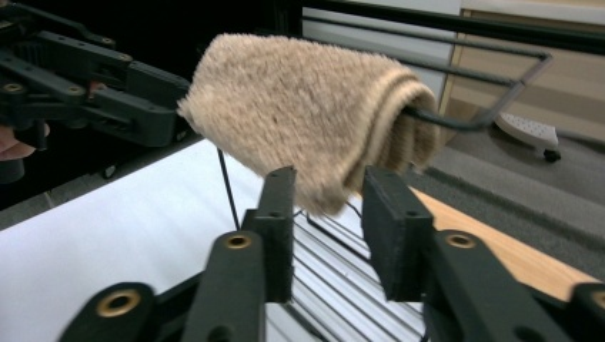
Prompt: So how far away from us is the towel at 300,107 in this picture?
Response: 14.8 cm

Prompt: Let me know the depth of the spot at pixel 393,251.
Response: 7.4 cm

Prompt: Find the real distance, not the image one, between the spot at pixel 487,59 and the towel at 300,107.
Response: 132.2 cm

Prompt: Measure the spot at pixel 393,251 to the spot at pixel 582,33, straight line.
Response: 96.2 cm

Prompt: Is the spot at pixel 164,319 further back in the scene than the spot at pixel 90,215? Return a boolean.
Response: False

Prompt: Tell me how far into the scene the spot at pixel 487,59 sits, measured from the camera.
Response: 118.6 cm

